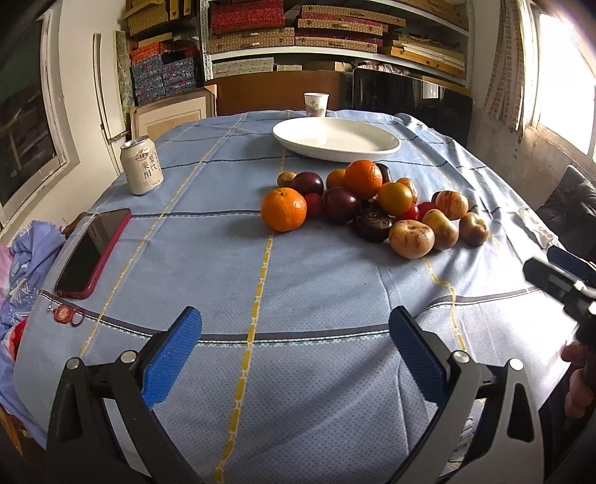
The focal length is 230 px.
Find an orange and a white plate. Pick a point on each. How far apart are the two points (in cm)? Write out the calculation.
Orange: pixel (282, 205), depth ≈ 22.2 cm
White plate: pixel (323, 138), depth ≈ 46.6 cm
Offset across the image ≈ 21.2 cm
Depth offset = 46.6 - 22.2 = 24.4 cm
Distance = √(offset across the image² + depth offset²) = √(21.2² + 24.4²) = 32.3 cm
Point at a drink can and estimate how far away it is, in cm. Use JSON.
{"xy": [139, 160], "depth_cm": 28.2}
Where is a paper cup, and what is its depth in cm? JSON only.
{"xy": [315, 101], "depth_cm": 56.3}
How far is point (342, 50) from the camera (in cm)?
104.5
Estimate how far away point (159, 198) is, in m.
0.308
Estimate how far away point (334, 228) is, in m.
0.248
